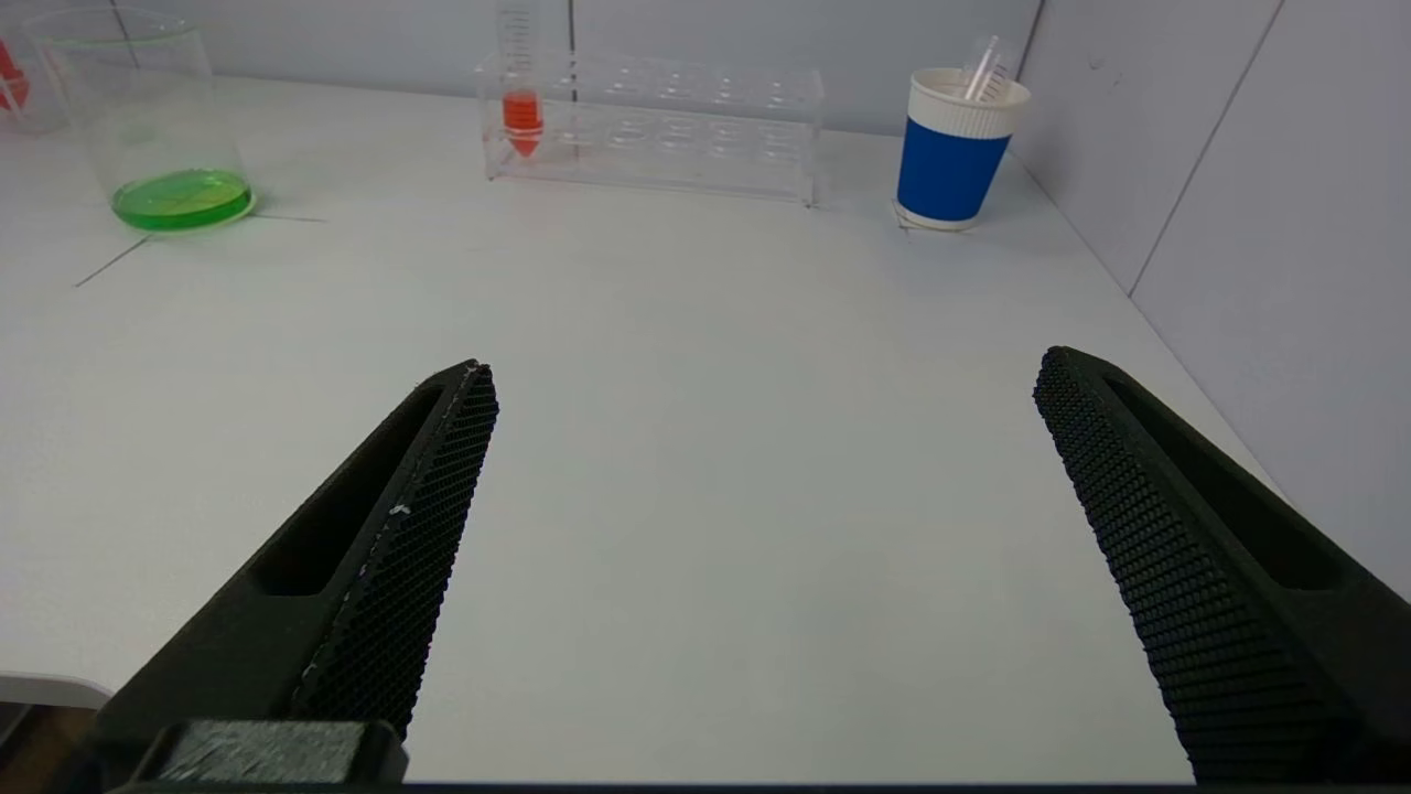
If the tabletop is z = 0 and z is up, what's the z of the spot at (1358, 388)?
5.5 cm
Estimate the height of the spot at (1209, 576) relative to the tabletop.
15.1 cm
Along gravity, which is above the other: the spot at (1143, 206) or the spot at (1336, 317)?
the spot at (1336, 317)
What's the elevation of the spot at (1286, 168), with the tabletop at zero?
10.7 cm
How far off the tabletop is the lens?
21.0 cm
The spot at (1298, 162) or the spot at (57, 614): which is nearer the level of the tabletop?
the spot at (57, 614)
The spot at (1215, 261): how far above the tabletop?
5.3 cm
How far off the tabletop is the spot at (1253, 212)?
8.4 cm
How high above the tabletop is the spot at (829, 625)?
0.0 cm
